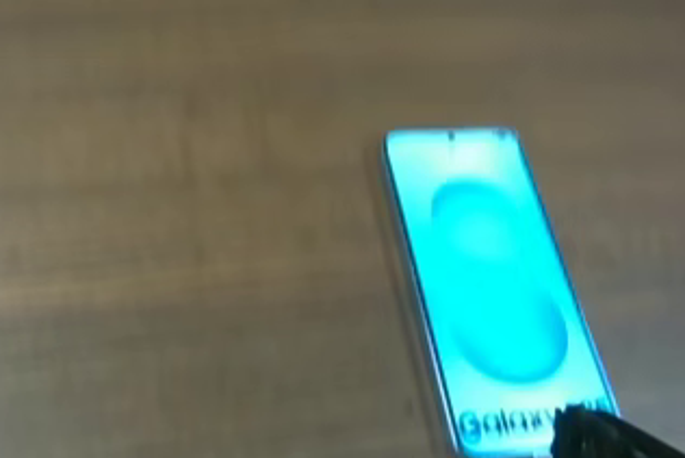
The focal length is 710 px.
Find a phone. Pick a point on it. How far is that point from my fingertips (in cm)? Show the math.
Where the fingertips would meet: at (232, 442), depth: about 9.5 cm
Phone: at (510, 346), depth: about 28.5 cm
Forward = object depth - fingertip depth = 28.5 - 9.5 = 19.0 cm
Right of the fingertips: about 11.1 cm
Down from the fingertips: about 2.9 cm
Straight-line distance = sqrt(forward^2 + right^2 + down^2) = sqrt(19.0^2 + 11.1^2 + 2.9^2) = 22.2 cm
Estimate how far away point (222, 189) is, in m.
0.312
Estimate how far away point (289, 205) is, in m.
0.313
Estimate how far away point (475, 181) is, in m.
0.324
